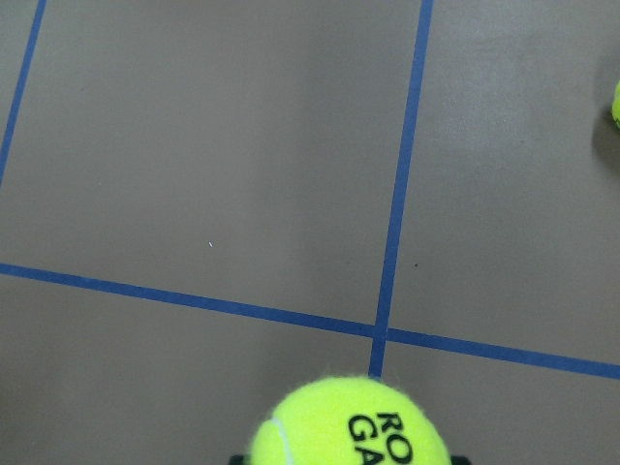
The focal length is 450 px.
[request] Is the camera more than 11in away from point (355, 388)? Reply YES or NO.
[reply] NO
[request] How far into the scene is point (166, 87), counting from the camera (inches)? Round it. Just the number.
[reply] 17
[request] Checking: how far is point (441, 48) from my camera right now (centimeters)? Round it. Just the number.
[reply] 38
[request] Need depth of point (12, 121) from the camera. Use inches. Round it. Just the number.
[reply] 18
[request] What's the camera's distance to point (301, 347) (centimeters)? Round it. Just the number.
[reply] 37
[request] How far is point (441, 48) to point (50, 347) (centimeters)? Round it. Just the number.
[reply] 44
